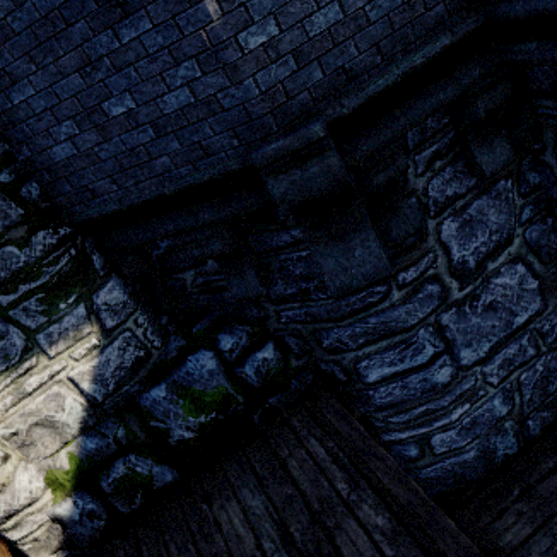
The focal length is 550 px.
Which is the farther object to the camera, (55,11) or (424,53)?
(424,53)

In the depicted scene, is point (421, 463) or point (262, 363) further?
point (421, 463)

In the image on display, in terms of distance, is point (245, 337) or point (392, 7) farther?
point (245, 337)

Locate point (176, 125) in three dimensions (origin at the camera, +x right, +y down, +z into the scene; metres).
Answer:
(-0.67, -1.00, 3.47)

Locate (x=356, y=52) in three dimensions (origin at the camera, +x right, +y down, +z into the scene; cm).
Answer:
(48, -142, 335)

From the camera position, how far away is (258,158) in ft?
10.7

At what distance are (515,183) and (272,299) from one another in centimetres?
237

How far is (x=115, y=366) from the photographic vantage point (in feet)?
15.7

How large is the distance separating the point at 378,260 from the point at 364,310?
884 mm

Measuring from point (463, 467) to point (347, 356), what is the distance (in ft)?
6.43

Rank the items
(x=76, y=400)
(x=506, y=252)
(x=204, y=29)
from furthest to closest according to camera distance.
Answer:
1. (x=506, y=252)
2. (x=76, y=400)
3. (x=204, y=29)

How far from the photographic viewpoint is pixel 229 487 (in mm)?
4713

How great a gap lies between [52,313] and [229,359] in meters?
1.60

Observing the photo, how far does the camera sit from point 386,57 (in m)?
3.45

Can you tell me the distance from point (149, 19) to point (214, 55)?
43cm

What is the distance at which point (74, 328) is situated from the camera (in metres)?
4.52

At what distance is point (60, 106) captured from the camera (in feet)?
11.9

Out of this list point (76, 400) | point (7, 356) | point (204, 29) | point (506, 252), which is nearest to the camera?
point (204, 29)

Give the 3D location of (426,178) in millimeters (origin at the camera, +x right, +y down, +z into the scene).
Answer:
(1193, -829, 4489)

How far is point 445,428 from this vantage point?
5612mm

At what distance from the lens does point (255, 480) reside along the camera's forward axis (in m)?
4.65

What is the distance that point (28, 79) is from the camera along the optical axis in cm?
356

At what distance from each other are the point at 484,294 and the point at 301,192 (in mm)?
2564
